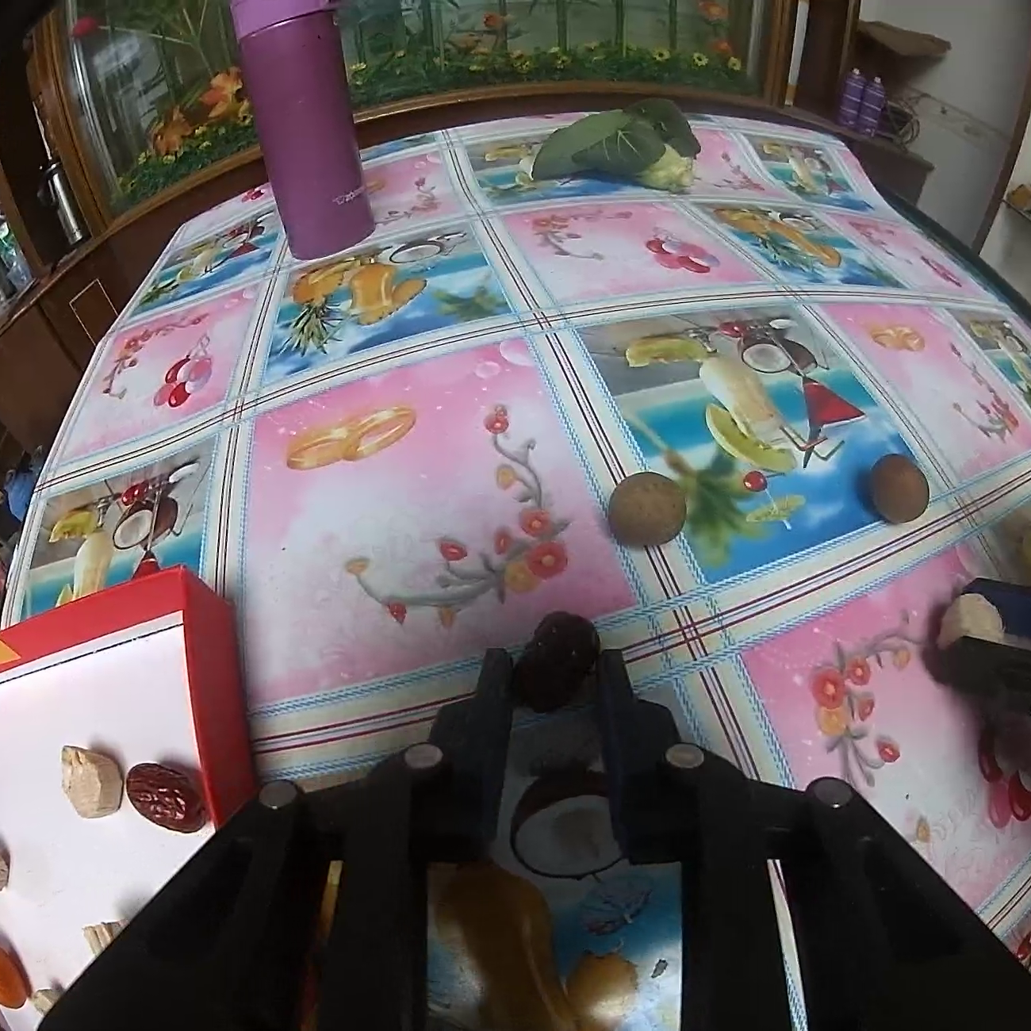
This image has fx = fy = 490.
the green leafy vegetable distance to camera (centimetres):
28.5
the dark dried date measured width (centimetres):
1.7
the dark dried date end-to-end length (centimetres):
2.7
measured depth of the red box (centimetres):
10.7
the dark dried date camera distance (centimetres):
11.7
